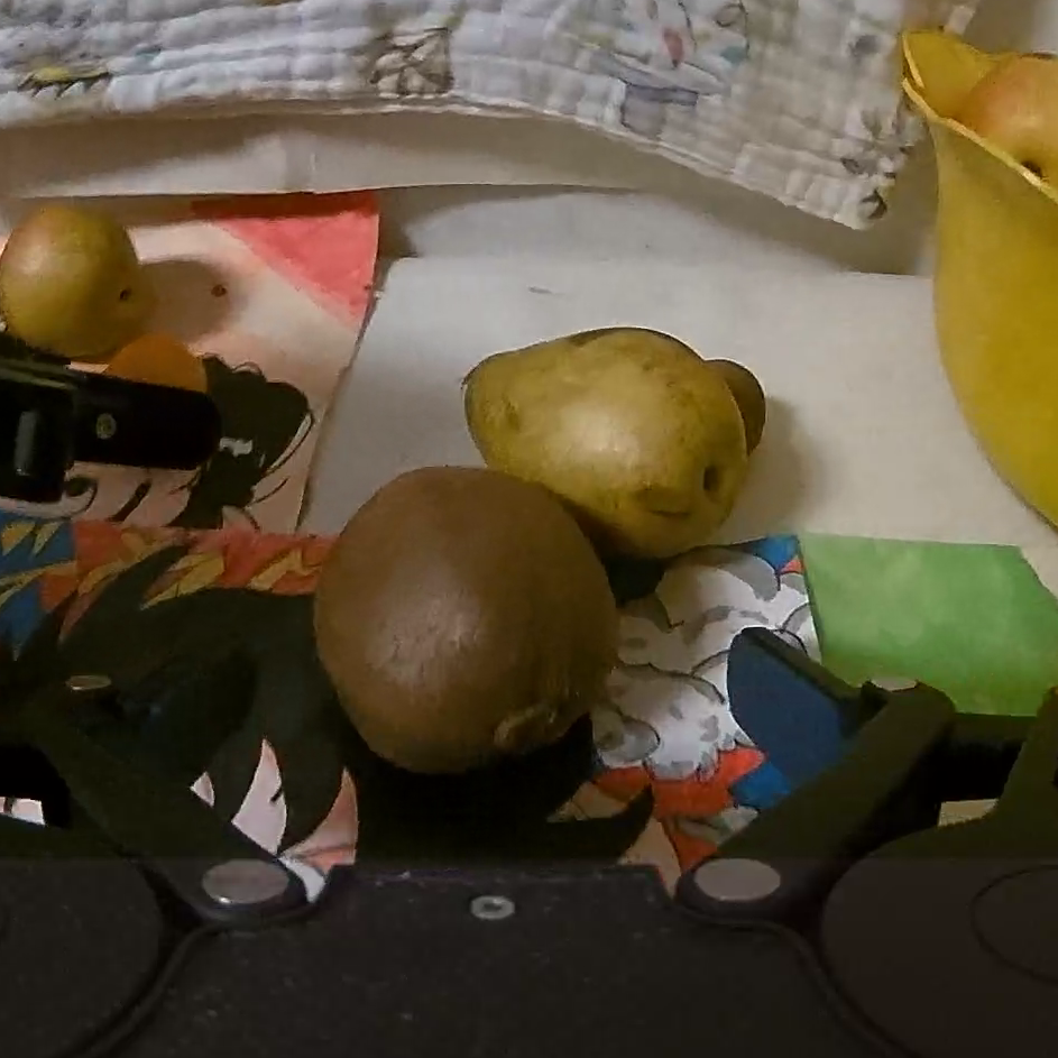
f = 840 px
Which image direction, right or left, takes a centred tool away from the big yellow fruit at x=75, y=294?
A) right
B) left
A

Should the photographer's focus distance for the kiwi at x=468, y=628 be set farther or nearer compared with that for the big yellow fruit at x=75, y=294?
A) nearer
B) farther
A

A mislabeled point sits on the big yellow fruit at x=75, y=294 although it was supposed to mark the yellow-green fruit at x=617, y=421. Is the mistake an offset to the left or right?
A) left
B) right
A

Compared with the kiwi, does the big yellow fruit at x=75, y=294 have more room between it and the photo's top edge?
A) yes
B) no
B

